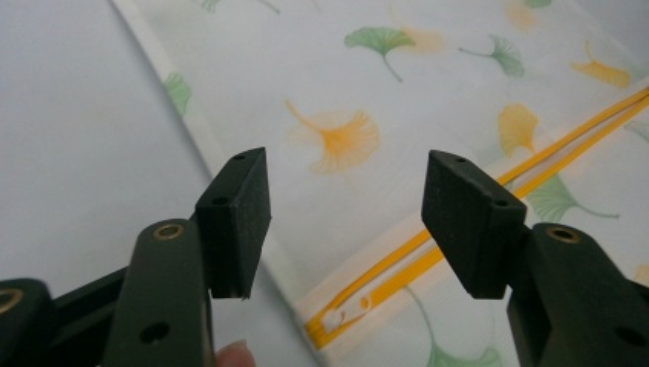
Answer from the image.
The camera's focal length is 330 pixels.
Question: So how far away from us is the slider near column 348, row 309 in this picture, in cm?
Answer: The camera is 14.9 cm from the slider near column 348, row 309.

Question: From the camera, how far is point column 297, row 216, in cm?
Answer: Maybe 16.5 cm.

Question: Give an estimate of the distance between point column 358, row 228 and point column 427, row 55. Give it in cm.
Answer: Approximately 16.0 cm.

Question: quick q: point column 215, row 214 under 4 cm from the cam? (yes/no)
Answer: No.

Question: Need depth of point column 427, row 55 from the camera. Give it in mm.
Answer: Looks like 254 mm.

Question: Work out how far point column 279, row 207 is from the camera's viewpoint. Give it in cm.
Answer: 16.5 cm or so.

